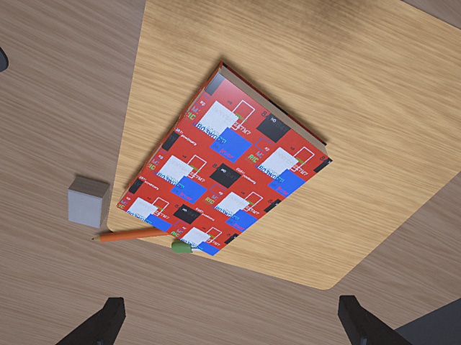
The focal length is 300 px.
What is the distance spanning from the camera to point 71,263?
17.27 inches

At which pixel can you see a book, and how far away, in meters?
[223,164], 0.275 meters

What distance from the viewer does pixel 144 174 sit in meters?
0.287

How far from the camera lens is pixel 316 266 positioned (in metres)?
0.404

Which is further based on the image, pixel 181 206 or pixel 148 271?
pixel 148 271

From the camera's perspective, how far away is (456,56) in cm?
23.2

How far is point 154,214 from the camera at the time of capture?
32.1 cm

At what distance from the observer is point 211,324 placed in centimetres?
52.7

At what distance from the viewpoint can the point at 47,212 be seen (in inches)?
14.67

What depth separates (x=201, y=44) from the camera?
9.35 inches

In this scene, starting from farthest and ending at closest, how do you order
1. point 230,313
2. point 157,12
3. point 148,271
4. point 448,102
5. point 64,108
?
point 230,313, point 148,271, point 64,108, point 448,102, point 157,12

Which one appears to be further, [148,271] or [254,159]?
[148,271]

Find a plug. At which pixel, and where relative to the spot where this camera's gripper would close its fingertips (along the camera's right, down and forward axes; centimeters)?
[183, 247], offset (-5.9, 4.3, 26.0)

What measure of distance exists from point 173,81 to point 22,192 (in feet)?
0.788

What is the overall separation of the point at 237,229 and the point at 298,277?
0.507ft

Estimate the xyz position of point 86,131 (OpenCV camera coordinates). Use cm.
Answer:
(-14.1, -4.1, 29.6)

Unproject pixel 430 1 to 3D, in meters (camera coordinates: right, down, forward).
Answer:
(0.140, -0.120, 0.213)

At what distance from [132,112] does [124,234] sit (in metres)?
0.169

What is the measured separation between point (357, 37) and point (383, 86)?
4.9 cm

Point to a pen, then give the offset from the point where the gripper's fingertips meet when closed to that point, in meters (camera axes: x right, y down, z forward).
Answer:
(130, 235), offset (-0.123, 0.027, 0.258)

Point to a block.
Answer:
[87,201]
